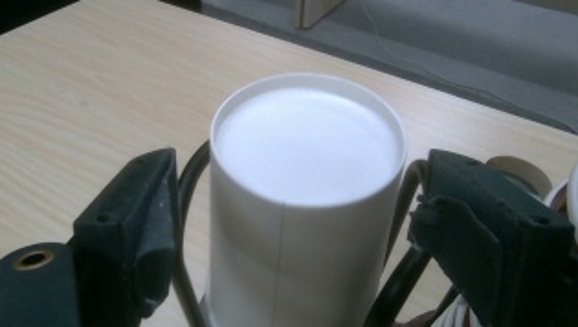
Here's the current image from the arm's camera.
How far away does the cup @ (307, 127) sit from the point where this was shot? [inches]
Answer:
Looks like 5.0in.
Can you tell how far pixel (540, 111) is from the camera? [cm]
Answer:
151.2cm or so.
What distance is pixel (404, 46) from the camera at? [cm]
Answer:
It's 177.7cm away.
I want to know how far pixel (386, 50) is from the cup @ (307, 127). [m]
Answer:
Straight line: 1.740m.
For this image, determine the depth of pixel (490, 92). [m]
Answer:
Pixel (490, 92) sits about 1.574m away.
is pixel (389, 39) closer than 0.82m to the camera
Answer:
nope
